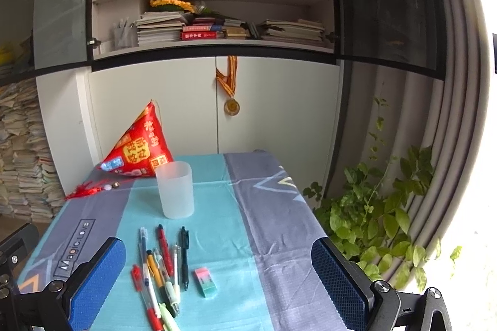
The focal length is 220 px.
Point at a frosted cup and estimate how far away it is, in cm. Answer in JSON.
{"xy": [179, 195], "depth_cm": 41.0}
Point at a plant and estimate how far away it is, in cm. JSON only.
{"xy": [367, 224], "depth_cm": 55.9}
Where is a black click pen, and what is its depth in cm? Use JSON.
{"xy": [183, 245], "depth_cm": 36.3}
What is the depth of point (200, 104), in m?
0.823
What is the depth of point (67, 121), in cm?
74.6
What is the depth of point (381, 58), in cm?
52.5
